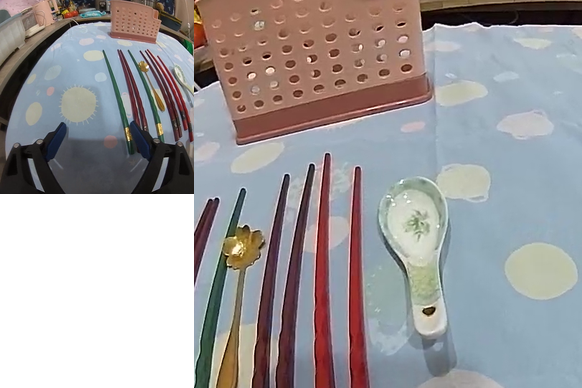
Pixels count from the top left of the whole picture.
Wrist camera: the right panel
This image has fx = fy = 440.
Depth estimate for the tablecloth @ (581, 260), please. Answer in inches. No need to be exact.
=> Approximately 8 in
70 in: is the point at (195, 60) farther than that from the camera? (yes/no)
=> No
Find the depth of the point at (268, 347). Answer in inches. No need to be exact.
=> Approximately 8 in
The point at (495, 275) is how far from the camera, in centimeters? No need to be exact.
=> Approximately 20 cm
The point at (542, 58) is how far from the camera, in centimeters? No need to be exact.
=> Approximately 44 cm
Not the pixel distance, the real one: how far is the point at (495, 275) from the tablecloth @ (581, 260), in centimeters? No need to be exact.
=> Approximately 4 cm
